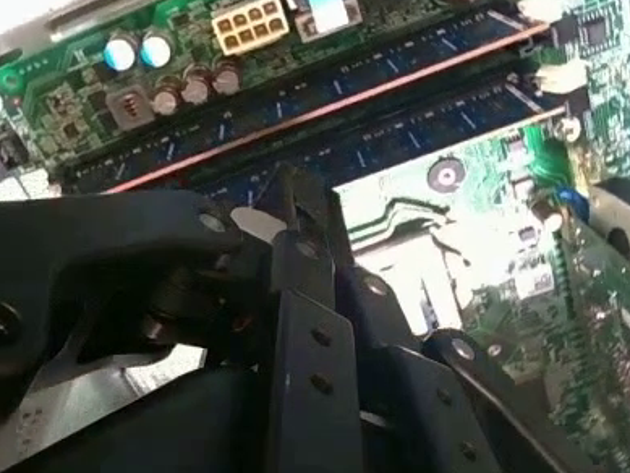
Along the camera's viewing axis, the spot at (x=8, y=451) is 6.6 cm out.
Looking through the camera, the stick at (x=444, y=130) is about 17.2 cm away.
The stick at (x=444, y=130) and the spot at (x=308, y=413) sit about 11.4 cm from each other.
The camera sees the spot at (x=144, y=201) at a depth of 10.3 cm.
Between the spot at (x=68, y=276) and the spot at (x=144, y=201), the distance is 2.4 cm.
